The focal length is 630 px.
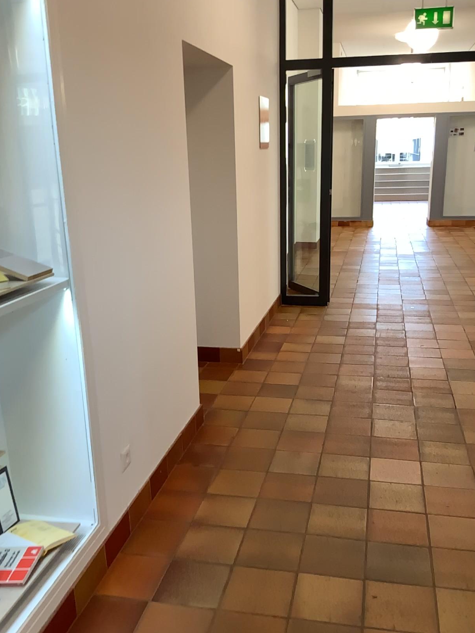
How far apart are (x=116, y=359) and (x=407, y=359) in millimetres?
2788

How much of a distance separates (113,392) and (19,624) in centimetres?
92

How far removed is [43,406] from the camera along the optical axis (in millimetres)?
2383

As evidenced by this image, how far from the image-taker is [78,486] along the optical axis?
2.40 meters

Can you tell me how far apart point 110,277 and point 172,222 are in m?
0.78

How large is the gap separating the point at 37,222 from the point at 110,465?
1023 millimetres

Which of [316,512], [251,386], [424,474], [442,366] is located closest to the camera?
[316,512]

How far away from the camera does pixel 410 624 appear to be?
2.08 meters

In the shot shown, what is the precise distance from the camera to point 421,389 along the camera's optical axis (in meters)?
4.14

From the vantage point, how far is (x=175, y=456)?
330cm

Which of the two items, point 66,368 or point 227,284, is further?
point 227,284

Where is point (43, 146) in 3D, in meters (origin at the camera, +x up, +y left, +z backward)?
(0.57, 0.65, -2.12)

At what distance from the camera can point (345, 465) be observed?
3.17 meters

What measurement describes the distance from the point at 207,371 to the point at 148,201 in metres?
1.96

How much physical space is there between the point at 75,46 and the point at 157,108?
0.79 meters

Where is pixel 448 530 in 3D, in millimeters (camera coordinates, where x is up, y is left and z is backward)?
(-900, -887, -2591)

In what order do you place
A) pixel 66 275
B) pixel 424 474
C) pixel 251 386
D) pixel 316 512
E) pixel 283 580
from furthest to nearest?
pixel 251 386, pixel 424 474, pixel 316 512, pixel 283 580, pixel 66 275

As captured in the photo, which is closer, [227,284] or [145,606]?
[145,606]

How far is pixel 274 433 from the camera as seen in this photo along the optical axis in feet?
11.7

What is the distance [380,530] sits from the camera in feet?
8.58

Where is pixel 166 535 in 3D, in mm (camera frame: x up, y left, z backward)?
(-925, 299, -2620)

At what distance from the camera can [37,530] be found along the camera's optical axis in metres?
2.27

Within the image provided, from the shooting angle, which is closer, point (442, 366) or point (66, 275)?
point (66, 275)
